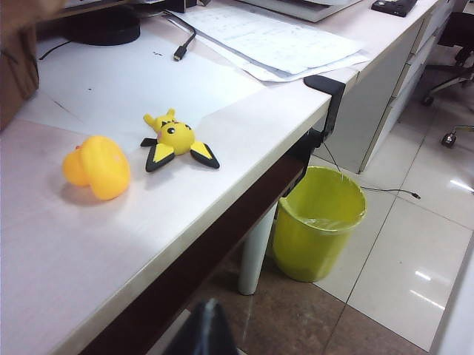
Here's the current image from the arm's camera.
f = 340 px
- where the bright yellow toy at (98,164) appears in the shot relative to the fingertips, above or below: Above.
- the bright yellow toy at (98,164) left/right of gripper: Left.
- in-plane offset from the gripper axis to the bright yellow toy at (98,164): Left 9.5 centimetres, down 2.8 centimetres.
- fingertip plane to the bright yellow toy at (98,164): 14.8 centimetres.
